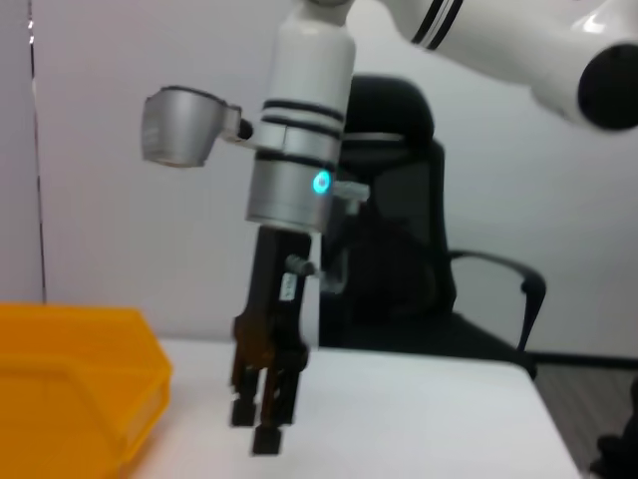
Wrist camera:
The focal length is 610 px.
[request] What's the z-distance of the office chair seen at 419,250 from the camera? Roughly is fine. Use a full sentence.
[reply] Along the camera's viewing axis, the office chair seen at 419,250 is 189 cm out.
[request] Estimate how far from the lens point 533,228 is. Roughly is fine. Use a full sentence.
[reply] Seen from the camera, point 533,228 lies at a depth of 259 cm.
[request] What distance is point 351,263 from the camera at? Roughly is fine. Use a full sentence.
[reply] Seen from the camera, point 351,263 lies at a depth of 188 cm.
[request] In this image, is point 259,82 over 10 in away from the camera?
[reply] yep
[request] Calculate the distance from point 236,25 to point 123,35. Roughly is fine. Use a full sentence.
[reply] The segment joining point 236,25 and point 123,35 has a length of 15 cm.
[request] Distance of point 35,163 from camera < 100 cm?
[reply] yep
